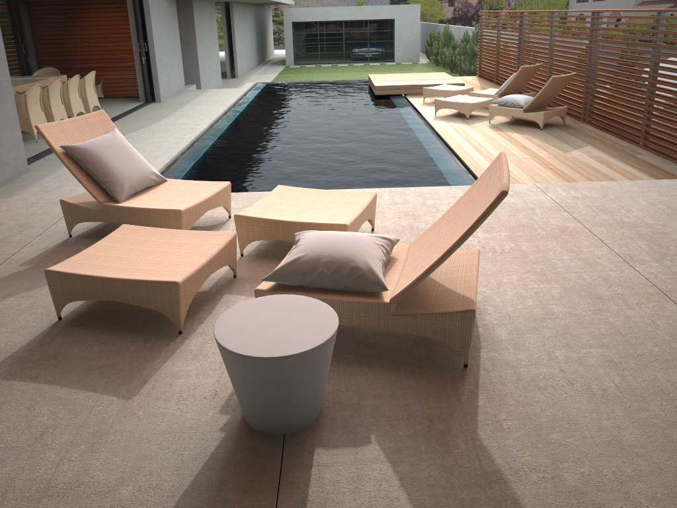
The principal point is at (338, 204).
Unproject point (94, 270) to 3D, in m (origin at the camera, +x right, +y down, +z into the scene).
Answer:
(-1.26, 0.34, 3.03)

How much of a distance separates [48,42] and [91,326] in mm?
16648

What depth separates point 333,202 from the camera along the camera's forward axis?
402 centimetres

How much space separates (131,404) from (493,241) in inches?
99.9

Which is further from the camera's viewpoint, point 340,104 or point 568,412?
point 340,104

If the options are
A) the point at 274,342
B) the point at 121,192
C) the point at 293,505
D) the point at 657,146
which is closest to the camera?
the point at 293,505

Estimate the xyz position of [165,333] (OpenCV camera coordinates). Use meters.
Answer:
(-0.87, 0.65, 2.95)

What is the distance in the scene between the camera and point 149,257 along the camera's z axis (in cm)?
320

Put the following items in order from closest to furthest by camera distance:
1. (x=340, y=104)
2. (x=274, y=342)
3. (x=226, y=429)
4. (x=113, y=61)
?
1. (x=274, y=342)
2. (x=226, y=429)
3. (x=340, y=104)
4. (x=113, y=61)

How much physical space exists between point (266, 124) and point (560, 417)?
27.9 ft

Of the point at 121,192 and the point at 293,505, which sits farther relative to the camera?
the point at 121,192

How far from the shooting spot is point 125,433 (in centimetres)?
224

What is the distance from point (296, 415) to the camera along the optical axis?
218 centimetres

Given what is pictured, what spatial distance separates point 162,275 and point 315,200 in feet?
4.65

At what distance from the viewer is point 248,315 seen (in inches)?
90.2

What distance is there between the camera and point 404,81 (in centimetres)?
1359

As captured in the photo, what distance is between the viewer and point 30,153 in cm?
836

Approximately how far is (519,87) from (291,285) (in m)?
9.35

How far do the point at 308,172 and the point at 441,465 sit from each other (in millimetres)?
5201

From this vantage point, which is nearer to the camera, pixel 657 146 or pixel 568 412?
pixel 568 412

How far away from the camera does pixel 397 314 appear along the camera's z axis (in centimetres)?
260

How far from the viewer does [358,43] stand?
2956 cm

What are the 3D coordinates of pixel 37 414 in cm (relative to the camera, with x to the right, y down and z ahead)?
(-122, 85, 237)
